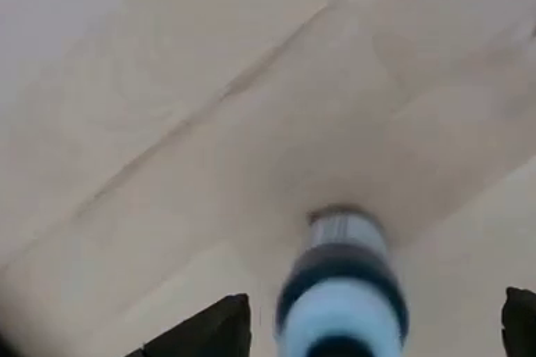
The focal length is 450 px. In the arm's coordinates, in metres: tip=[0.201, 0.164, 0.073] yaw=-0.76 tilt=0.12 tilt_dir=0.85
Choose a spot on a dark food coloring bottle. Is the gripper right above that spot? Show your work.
Dark food coloring bottle: at (342, 316)
Going straight down, the gripper lands at: (369, 286)
Error right in the picture ≈ -0.008 m
Error up in the picture ≈ -0.005 m
Picture right, in the arm's axes = (cos(yaw), sin(yaw)) = (cos(-0.76), sin(-0.76)) = (0.725, -0.689)
Picture up, in the arm's axes = (-sin(yaw), cos(yaw)) = (0.689, 0.725)
Move = error right × picture right + error up × picture up = -0.008 × (0.725, -0.689) + (-0.005) × (0.689, 0.725) = (-0.009, 0.002) m
New position = tip + move = (0.201, 0.164) + (-0.009, 0.002) = (0.192, 0.166) m
Distance to move = √((-0.009)² + 0.002²) = 0.009 m
Lined up (within 0.02 m)? 0.009 < 0.02, so yes
